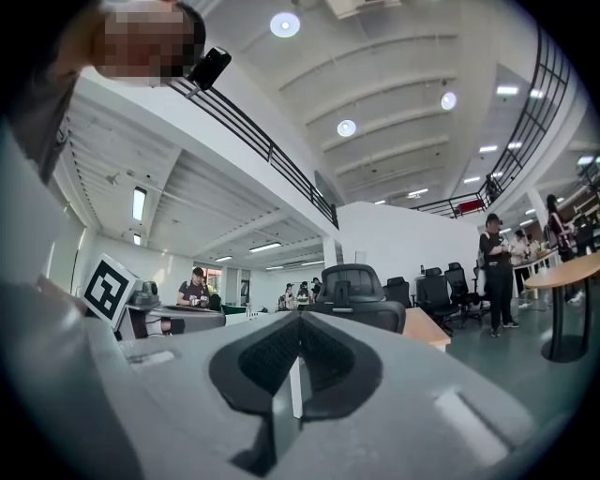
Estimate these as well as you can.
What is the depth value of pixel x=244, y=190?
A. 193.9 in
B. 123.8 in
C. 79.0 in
C
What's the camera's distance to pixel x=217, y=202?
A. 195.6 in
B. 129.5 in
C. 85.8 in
C
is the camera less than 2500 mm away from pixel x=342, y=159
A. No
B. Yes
A
